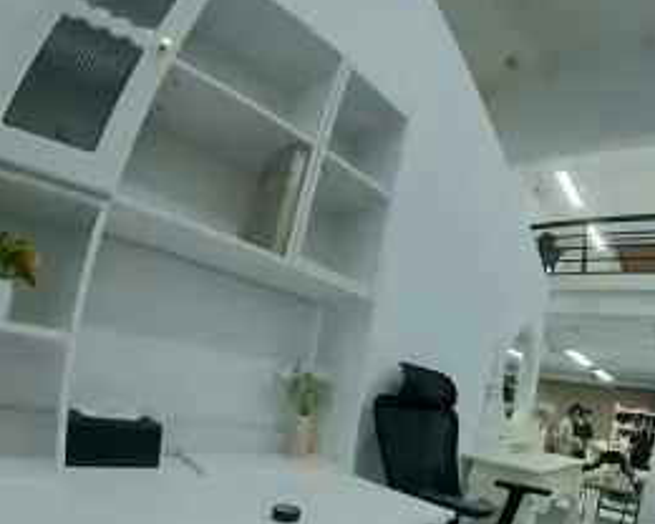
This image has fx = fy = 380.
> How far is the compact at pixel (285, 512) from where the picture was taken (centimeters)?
54.0 centimeters.
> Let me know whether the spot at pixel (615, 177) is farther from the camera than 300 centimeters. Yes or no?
Yes.
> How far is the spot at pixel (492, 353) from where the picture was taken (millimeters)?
1946 millimeters.
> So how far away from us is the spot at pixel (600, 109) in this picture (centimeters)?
397.2 centimeters.
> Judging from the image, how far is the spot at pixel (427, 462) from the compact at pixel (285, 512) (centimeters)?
93.0 centimeters.
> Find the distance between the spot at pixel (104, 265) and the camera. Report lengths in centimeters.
91.2 centimeters.
